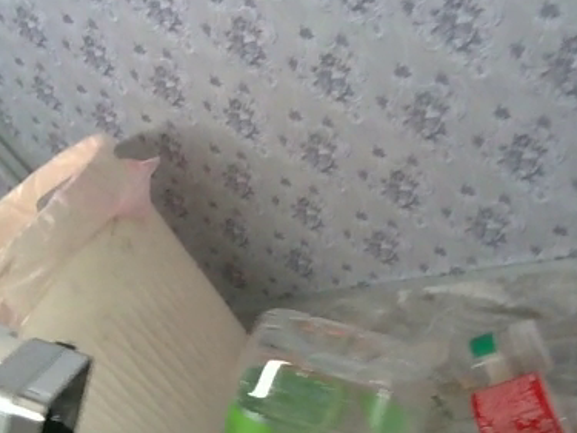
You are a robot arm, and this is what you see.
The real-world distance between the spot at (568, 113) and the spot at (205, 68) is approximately 32.0 centimeters.
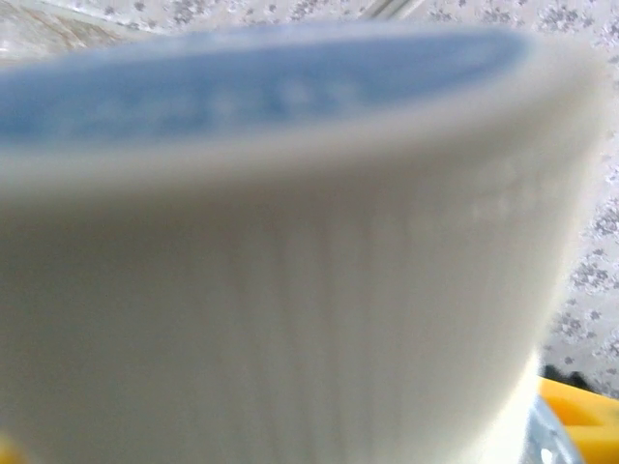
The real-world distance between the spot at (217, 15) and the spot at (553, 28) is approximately 46.8 centimeters.
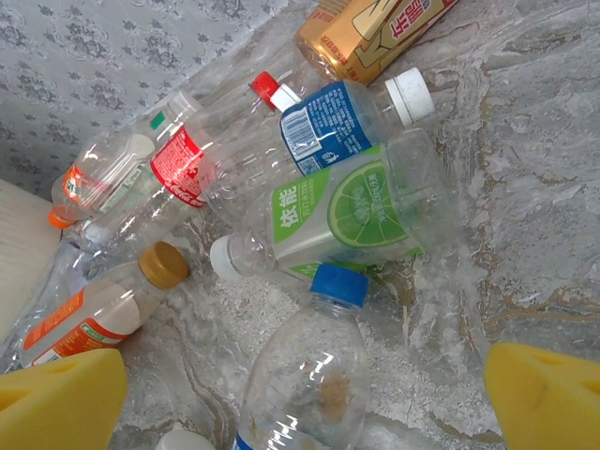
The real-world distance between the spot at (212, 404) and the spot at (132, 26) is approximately 43.7 centimeters.
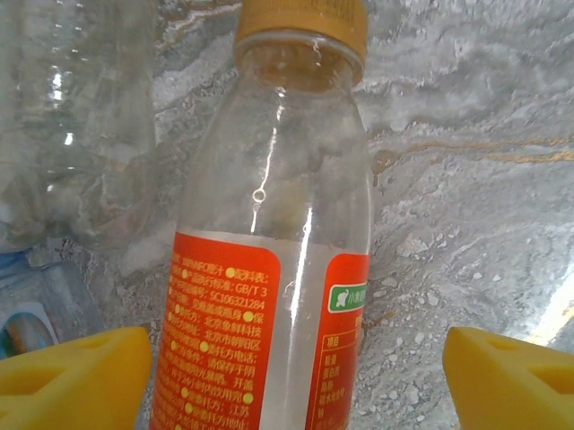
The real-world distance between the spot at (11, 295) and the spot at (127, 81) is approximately 10.6 centimeters.
